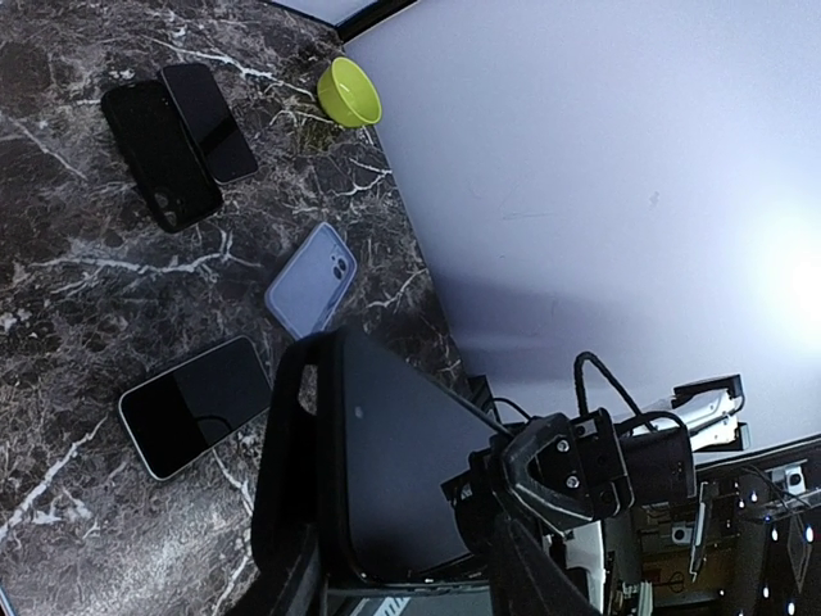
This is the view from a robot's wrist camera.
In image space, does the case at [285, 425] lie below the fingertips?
no
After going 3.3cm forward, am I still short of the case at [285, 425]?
no
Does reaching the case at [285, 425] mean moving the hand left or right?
left
